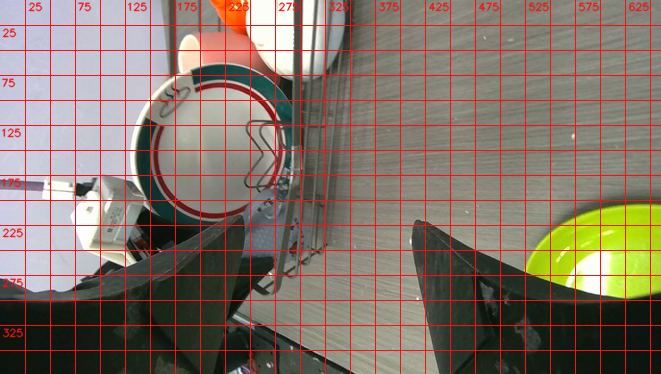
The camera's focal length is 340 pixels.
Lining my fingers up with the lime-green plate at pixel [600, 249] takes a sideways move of 198mm to the right.
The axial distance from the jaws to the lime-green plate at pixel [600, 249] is 38mm.
